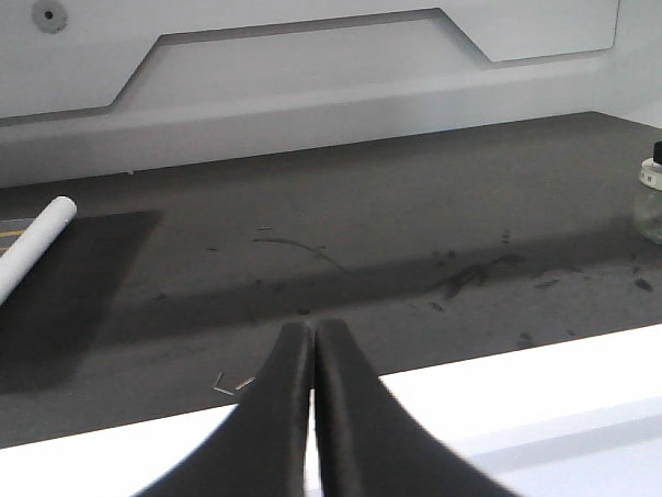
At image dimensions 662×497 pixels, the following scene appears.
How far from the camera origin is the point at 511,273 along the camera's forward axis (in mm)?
552

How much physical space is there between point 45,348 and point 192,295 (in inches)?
5.46

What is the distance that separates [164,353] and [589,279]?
400 mm

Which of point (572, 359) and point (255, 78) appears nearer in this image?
point (572, 359)

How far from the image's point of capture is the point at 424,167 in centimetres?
89.6

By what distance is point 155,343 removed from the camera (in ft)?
1.562

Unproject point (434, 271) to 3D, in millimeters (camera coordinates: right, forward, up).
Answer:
(107, 564, -24)

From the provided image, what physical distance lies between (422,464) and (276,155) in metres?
0.989

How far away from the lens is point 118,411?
0.401 metres

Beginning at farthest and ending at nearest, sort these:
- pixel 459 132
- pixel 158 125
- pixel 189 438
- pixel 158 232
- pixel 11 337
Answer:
pixel 459 132
pixel 158 125
pixel 158 232
pixel 11 337
pixel 189 438

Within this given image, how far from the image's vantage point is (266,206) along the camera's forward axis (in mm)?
776

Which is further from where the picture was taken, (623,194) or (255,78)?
(255,78)

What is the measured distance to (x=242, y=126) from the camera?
3.303 feet

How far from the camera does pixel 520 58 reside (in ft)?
3.471

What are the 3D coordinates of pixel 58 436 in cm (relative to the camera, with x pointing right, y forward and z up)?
(-19.1, 38.1, -13.1)

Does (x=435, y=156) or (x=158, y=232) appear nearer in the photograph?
(x=158, y=232)

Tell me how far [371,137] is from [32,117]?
61.8 centimetres

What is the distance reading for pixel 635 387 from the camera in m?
0.377

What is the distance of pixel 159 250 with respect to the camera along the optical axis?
0.662 meters

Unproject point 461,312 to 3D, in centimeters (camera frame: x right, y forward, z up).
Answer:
(11.7, 49.4, -5.7)

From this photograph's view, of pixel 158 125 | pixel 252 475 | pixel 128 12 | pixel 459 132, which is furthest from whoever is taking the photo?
pixel 459 132

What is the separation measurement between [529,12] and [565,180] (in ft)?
1.364

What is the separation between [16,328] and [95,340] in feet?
0.301
